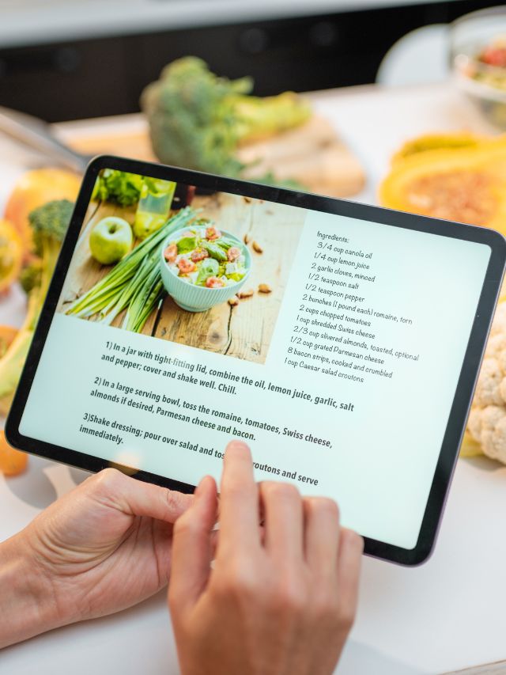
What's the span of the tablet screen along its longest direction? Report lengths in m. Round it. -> I make the tablet screen about 0.24 meters.
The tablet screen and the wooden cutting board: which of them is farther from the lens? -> The wooden cutting board, I'd say.
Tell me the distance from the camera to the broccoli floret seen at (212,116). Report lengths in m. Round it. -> It's about 0.90 meters away.
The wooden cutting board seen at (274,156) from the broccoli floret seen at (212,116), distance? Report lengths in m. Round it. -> roughly 0.08 meters
